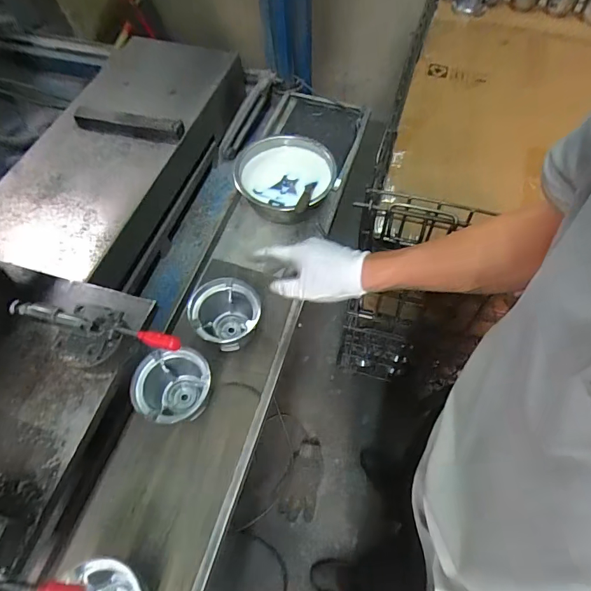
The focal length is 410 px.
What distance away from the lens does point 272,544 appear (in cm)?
114.5

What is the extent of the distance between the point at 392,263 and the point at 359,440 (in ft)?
3.201

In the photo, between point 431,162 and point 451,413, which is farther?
point 431,162

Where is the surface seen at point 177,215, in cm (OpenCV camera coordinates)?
(-22.0, -15.0, 76.5)

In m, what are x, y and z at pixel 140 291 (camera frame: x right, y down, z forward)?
(-0.265, -0.007, 0.702)

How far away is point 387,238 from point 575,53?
2.395ft

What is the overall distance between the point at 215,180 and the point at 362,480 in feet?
3.164

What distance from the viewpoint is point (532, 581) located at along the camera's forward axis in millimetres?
215

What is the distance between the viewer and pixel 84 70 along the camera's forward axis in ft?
3.253

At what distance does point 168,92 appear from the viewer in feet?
2.541

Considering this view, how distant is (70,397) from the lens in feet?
1.443

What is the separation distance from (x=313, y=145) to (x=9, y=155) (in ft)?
2.200

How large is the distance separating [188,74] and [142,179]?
254 mm

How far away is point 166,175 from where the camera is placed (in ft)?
2.320

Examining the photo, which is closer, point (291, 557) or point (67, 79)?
point (67, 79)

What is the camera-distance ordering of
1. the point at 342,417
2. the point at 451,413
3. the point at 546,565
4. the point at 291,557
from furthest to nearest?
the point at 342,417, the point at 291,557, the point at 451,413, the point at 546,565

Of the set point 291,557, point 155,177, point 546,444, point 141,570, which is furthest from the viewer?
point 291,557

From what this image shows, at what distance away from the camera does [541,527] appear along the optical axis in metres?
0.214

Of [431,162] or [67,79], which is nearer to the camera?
[431,162]

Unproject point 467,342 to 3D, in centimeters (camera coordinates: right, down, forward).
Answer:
(39.0, 10.7, 91.0)

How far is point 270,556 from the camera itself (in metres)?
1.127

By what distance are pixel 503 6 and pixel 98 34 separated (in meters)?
1.827

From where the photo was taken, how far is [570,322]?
0.736 ft
